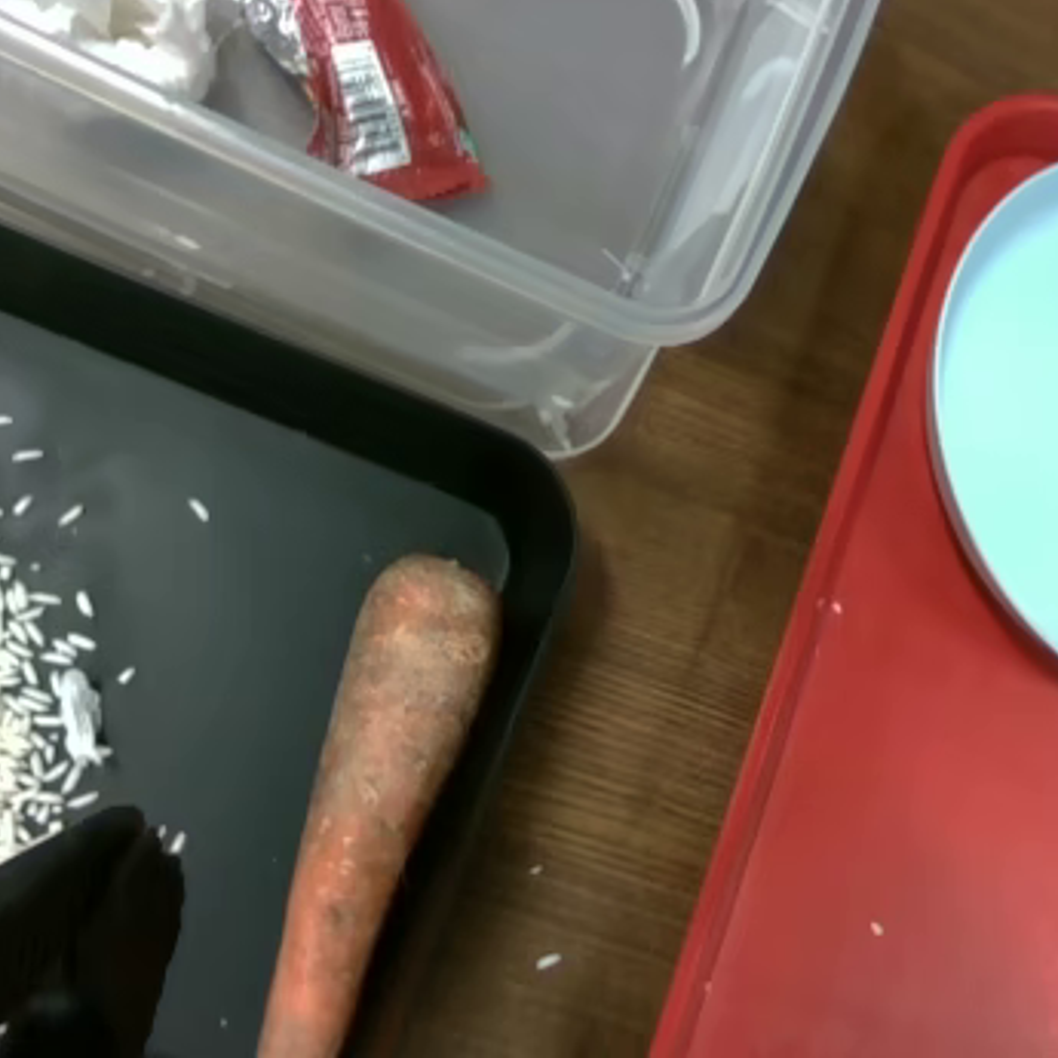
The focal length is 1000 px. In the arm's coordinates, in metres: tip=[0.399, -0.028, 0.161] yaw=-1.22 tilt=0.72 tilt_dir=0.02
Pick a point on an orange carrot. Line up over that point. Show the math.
Orange carrot: at (381, 783)
Going straight down, the gripper lands at: (469, 779)
Gap right in the image ≈ -0.021 m
Gap up in the image ≈ -0.001 m
Image right, in the arm's axes = (cos(yaw), sin(yaw)) = (cos(-1.22), sin(-1.22)) = (0.344, -0.939)
Image up, in the arm's axes = (-sin(yaw), cos(yaw)) = (0.939, 0.344)
Move = gap right × image right + gap up × image up = -0.021 × (0.344, -0.939) + (-0.001) × (0.939, 0.344) = (-0.008, 0.019) m
Target = tip + move = (0.399, -0.028) + (-0.008, 0.019) = (0.391, -0.009) m
Distance to move = √((-0.008)² + 0.019²) = 0.021 m
Lined up before the move (within 0.02 m)? 0.021 ≥ 0.02, so no
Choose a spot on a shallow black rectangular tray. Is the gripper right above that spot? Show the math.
Shallow black rectangular tray: at (225, 476)
Going straight down, the gripper lands at: (469, 779)
Gap right in the image ≈ -0.064 m
Gap up in the image ≈ 0.075 m
Image right, in the arm's axes = (cos(yaw), sin(yaw)) = (cos(-1.22), sin(-1.22)) = (0.344, -0.939)
Image up, in the arm's axes = (-sin(yaw), cos(yaw)) = (0.939, 0.344)
Move = gap right × image right + gap up × image up = -0.064 × (0.344, -0.939) + 0.075 × (0.939, 0.344) = (0.048, 0.086) m
Target = tip + move = (0.399, -0.028) + (0.048, 0.086) = (0.447, 0.058) m
Distance to move = √(0.048² + 0.086²) = 0.098 m
Lined up (within 0.02 m)? 0.098 ≥ 0.02, so no
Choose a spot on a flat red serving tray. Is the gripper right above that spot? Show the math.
Flat red serving tray: at (897, 847)
Going straight down, the gripper lands at: (469, 779)
Gap right in the image ≈ 0.124 m
Gap up in the image ≈ -0.021 m
Image right, in the arm's axes = (cos(yaw), sin(yaw)) = (cos(-1.22), sin(-1.22)) = (0.344, -0.939)
Image up, in the arm's axes = (-sin(yaw), cos(yaw)) = (0.939, 0.344)
Move = gap right × image right + gap up × image up = 0.124 × (0.344, -0.939) + (-0.021) × (0.939, 0.344) = (0.023, -0.124) m
Target = tip + move = (0.399, -0.028) + (0.023, -0.124) = (0.422, -0.152) m
Distance to move = √(0.023² + (-0.124)²) = 0.126 m
Lined up (within 0.02 m)? 0.126 ≥ 0.02, so no
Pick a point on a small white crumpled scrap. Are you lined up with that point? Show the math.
Small white crumpled scrap: at (102, 1)
Going straight down, the gripper lands at: (469, 779)
Gap right in the image ≈ -0.101 m
Gap up in the image ≈ 0.188 m
Image right, in the arm's axes = (cos(yaw), sin(yaw)) = (cos(-1.22), sin(-1.22)) = (0.344, -0.939)
Image up, in the arm's axes = (-sin(yaw), cos(yaw)) = (0.939, 0.344)
Move = gap right × image right + gap up × image up = -0.101 × (0.344, -0.939) + 0.188 × (0.939, 0.344) = (0.142, 0.160) m
Target = tip + move = (0.399, -0.028) + (0.142, 0.160) = (0.541, 0.132) m
Distance to move = √(0.142² + 0.160²) = 0.214 m
Lined up (within 0.02 m)? 0.214 ≥ 0.02, so no
